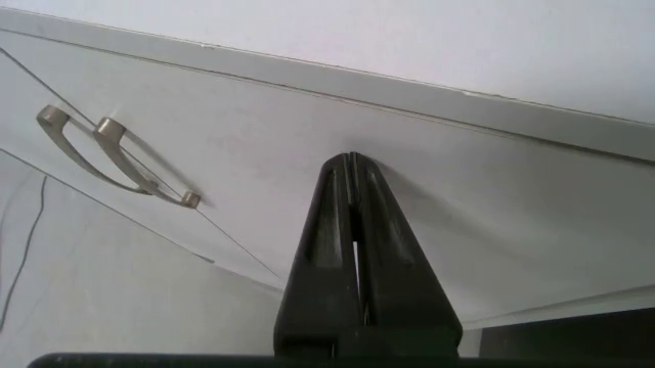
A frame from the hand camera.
Q1. If I'm looking through this camera, how far away is the spot at pixel <174, 348>?
[A] 17.0 cm
[B] 28.8 cm
[C] 83.0 cm
[D] 48.9 cm
A1. C

